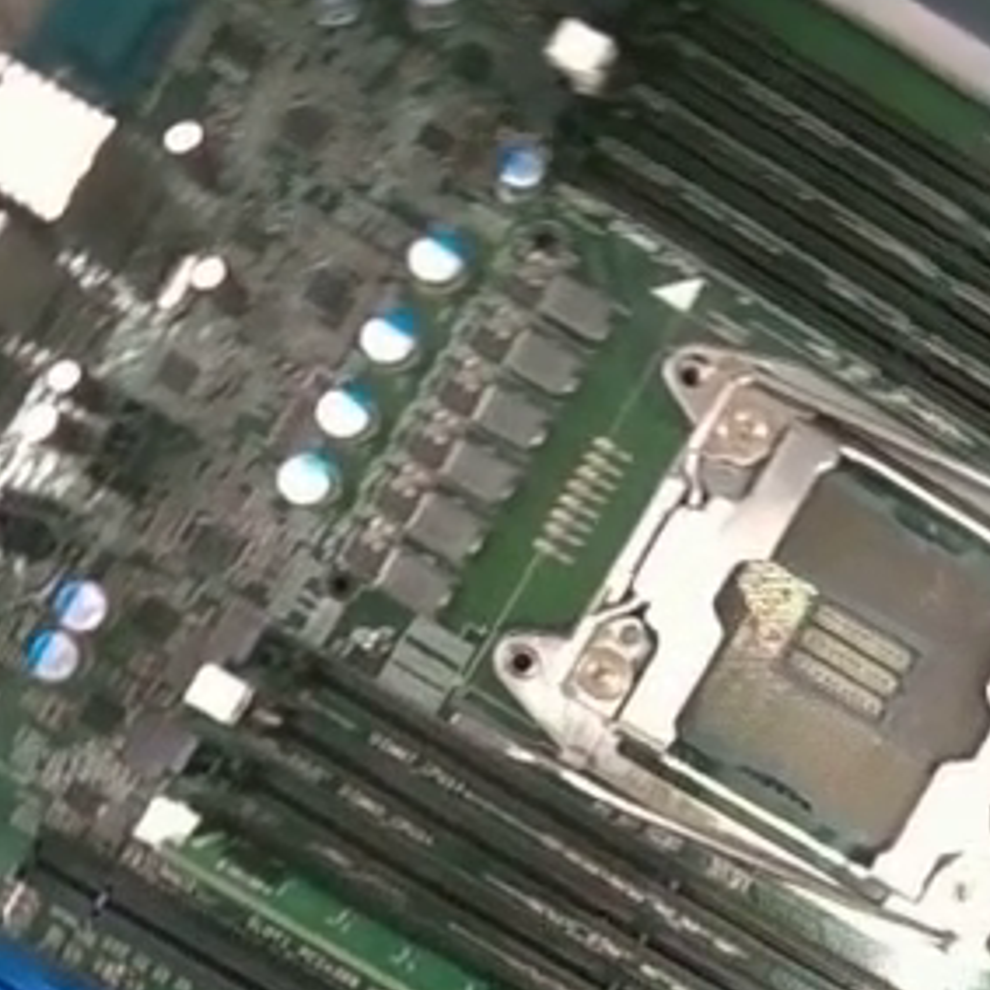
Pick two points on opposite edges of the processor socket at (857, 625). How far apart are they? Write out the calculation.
True span ≈ 7.5 cm
Edges: (748, 854), (940, 454)
Apparent span = √((940 - 748)² + (854 - 454)²) = 444 px
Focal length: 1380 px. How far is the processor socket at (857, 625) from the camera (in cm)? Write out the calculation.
Distance = focal length · true span / apparent span = 1380 · 7.5 / 444 = 23.3 cm
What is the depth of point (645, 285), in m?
0.230
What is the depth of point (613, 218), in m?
0.230
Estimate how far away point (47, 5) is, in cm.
21.0
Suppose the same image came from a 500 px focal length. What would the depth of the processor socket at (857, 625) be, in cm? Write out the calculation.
Distance = focal length · true span / apparent span = 500 · 7.5 / 444 = 8.4 cm
